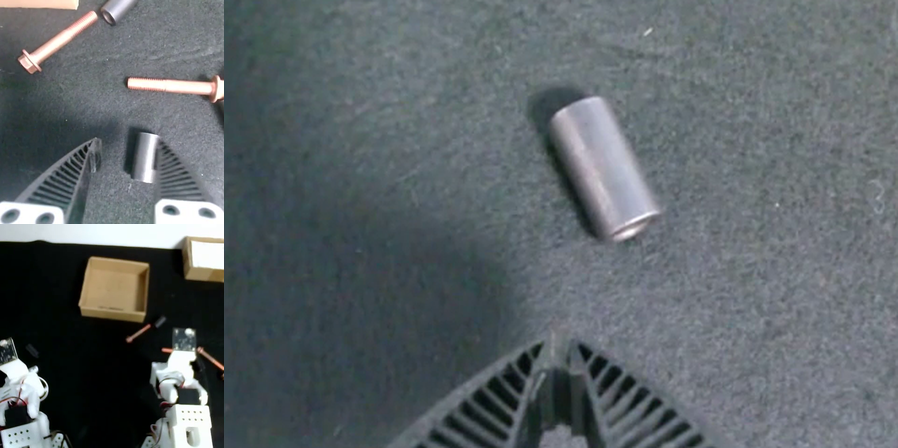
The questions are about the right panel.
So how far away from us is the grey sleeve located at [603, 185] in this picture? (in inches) About 5.6 in from the camera.
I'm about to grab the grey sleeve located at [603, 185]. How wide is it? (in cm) Somewhere near 1.6 cm.
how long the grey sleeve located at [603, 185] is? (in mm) That's around 34 mm.
